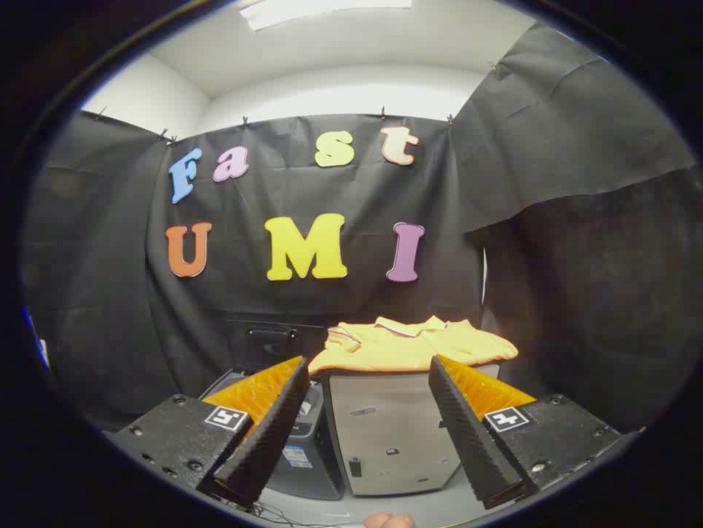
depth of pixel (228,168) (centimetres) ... 101.4
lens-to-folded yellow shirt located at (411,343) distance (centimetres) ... 48.8
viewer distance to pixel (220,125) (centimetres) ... 101.7
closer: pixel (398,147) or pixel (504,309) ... pixel (504,309)
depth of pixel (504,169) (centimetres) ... 65.6
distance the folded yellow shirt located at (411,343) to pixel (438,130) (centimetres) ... 131.2
